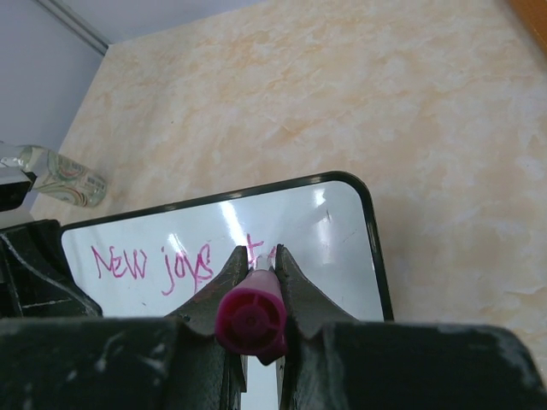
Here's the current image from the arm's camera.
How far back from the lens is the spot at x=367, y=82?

Estimated at 38.8cm.

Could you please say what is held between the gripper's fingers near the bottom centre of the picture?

It is a pink marker, seen from its end.

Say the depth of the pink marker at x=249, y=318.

7.2cm or so.

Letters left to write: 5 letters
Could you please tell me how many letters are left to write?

There are 5 letters left to write.

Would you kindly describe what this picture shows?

A gripper holds a pink marker over a whiteboard with pink handwriting that begins "New joys", on a beige marbled surface with a clear container at the left.

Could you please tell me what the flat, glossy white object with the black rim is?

It is a small whiteboard with pink handwriting on it.

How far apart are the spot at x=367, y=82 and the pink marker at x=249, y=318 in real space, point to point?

I'd say 37.6cm.

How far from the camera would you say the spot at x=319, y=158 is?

38.2cm.

